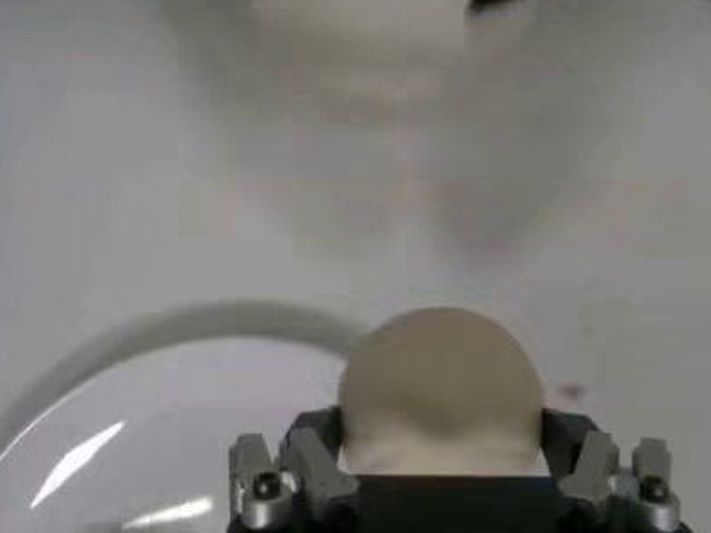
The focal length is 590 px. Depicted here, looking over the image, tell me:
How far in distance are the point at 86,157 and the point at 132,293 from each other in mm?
93

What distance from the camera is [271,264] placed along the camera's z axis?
0.395 meters

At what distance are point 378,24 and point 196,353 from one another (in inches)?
8.80

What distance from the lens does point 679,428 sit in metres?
0.394

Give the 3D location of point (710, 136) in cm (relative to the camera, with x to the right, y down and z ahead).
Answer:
(27.5, -10.1, 43.6)

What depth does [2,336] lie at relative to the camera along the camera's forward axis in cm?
37.5

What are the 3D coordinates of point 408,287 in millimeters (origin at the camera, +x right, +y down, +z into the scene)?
(37, 15, 399)

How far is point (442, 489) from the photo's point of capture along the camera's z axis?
15.8 cm

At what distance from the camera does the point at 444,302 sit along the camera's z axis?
0.399 metres

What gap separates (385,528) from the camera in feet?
0.465

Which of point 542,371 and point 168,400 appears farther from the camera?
point 542,371

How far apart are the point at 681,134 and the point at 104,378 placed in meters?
0.436

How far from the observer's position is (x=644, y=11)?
0.450 m

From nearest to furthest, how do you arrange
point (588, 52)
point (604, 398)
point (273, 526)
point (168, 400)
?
point (273, 526) < point (168, 400) < point (604, 398) < point (588, 52)

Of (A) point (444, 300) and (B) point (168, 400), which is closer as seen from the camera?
(B) point (168, 400)

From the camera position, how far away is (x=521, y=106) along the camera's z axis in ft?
1.405

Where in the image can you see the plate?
[32, 485]

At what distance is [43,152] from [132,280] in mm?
100
